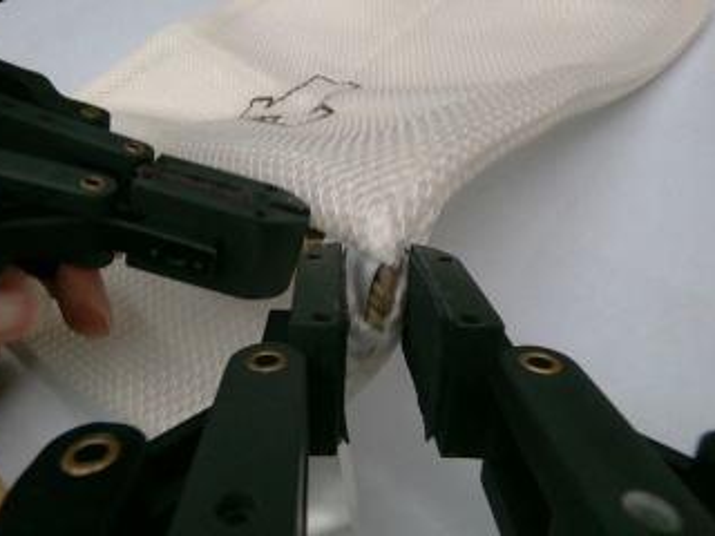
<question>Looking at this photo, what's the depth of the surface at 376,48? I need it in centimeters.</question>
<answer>27.7 cm</answer>
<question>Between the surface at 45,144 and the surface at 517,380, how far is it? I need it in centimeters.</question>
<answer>12.1 cm</answer>
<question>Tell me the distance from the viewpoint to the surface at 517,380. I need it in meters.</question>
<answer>0.064 m</answer>
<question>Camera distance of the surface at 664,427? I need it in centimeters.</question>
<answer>14.2 cm</answer>
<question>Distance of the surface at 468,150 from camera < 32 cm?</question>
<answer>Yes</answer>
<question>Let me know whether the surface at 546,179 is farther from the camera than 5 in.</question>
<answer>Yes</answer>
